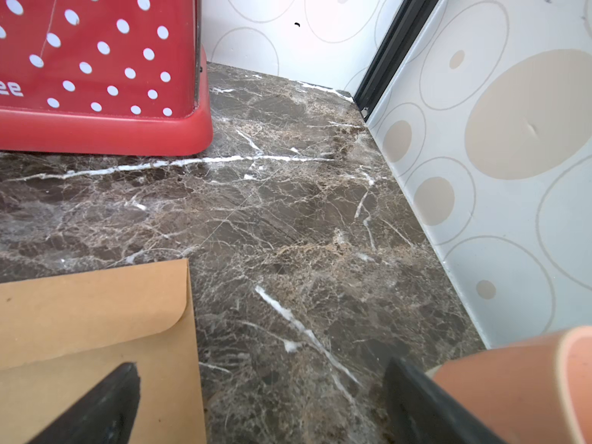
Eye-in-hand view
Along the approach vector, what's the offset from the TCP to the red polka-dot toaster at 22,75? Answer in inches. 4.2 inches.
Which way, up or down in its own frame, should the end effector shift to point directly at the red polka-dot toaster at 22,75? Up.
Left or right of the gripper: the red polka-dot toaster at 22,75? Left.
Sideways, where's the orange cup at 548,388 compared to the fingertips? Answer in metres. 0.092 metres to the right.
